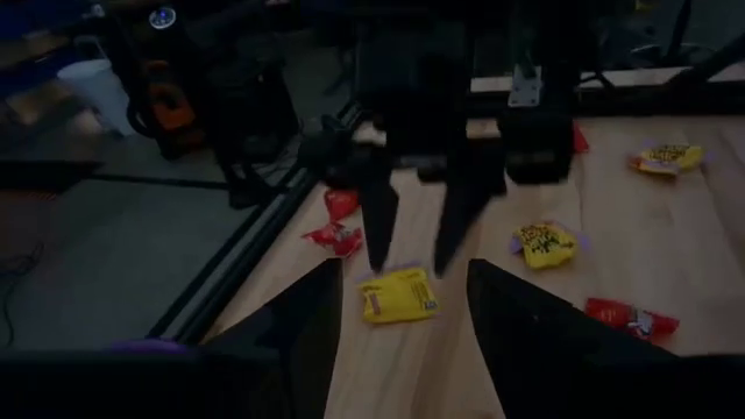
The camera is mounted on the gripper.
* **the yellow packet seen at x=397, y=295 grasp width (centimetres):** 7
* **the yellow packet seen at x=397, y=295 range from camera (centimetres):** 40
